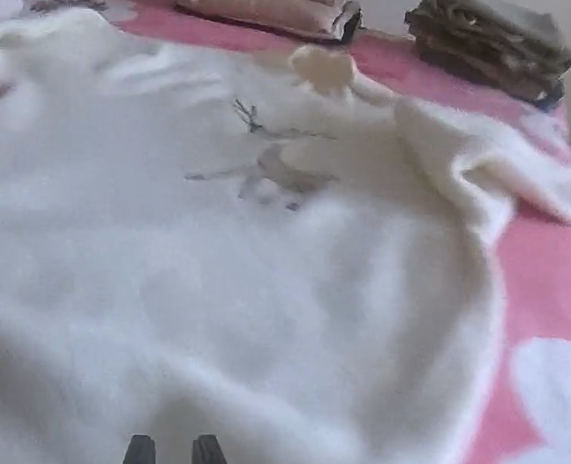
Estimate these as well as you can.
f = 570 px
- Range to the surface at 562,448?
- 11.2 inches
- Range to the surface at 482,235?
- 16.3 inches
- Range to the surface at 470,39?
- 33.7 inches
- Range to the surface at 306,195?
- 17.5 inches
